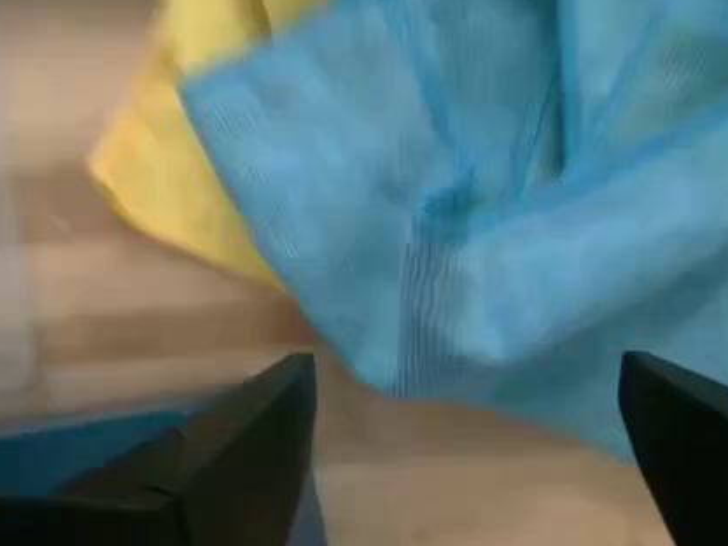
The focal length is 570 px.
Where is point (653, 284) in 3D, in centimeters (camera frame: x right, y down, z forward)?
(8.0, 0.3, 15.0)

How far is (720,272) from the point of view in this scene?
15.4 centimetres

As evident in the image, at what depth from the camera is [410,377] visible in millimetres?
154

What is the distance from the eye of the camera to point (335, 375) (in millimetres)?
198

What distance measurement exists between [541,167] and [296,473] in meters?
0.12

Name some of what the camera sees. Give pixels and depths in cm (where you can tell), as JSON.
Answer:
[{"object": "yellow towel", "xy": [186, 172], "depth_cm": 20.2}, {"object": "blue towel", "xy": [552, 189]}]

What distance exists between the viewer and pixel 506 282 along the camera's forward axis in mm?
145

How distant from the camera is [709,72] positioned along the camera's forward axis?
6.50 inches

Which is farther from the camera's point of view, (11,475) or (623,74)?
(11,475)

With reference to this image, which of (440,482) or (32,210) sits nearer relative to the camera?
(440,482)

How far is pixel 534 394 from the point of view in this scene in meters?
0.17

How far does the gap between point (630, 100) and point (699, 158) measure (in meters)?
0.03

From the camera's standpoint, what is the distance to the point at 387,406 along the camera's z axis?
196mm

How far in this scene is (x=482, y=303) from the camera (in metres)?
0.14

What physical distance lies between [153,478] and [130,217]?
0.510ft

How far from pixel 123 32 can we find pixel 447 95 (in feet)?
0.38

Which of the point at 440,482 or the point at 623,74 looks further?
the point at 440,482

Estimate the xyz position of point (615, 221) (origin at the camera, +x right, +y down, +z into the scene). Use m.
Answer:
(0.066, -0.014, 0.145)
